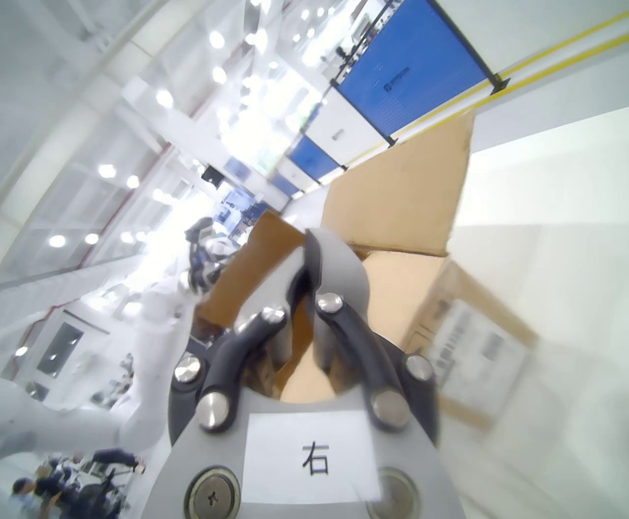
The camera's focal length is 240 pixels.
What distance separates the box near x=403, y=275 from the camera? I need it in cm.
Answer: approx. 20.8 cm
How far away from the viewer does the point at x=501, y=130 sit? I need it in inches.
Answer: approx. 62.8 in
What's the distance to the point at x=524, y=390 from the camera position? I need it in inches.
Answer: approx. 8.3 in
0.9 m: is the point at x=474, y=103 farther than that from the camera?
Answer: yes
